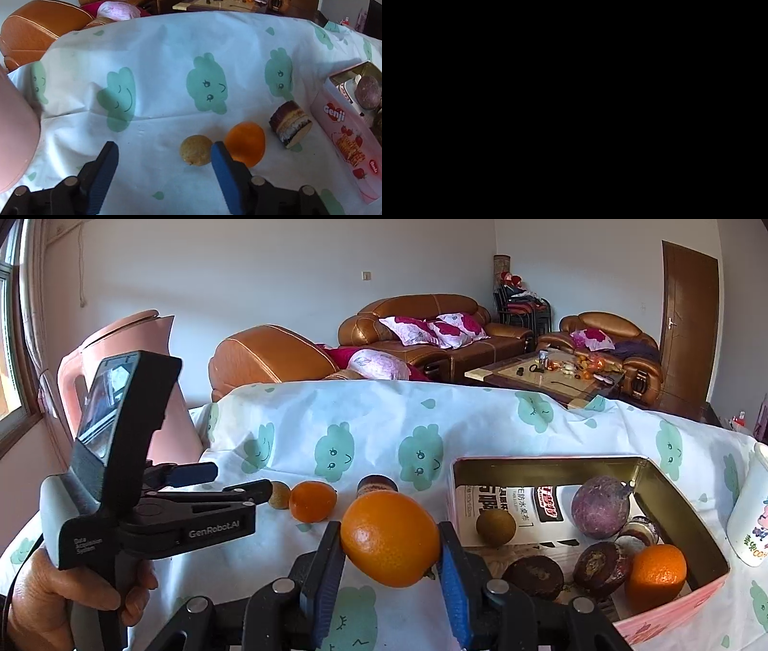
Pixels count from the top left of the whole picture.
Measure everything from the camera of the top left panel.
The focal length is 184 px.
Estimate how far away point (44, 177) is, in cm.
13.4
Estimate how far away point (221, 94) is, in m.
0.190
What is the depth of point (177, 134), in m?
0.167
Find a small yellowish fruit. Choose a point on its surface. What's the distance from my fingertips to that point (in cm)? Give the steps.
Where the fingertips would meet: pixel (163, 146), depth: about 13.1 cm
Small yellowish fruit: pixel (195, 150), depth: about 13.0 cm
Forward = object depth - fingertip depth = 13.0 - 13.1 = -0.1 cm
Right of the fingertips: about 2.4 cm
Down from the fingertips: about 0.3 cm
Total distance = sqrt(forward^2 + right^2 + down^2) = sqrt((-0.1)^2 + 2.4^2 + 0.3^2) = 2.4 cm
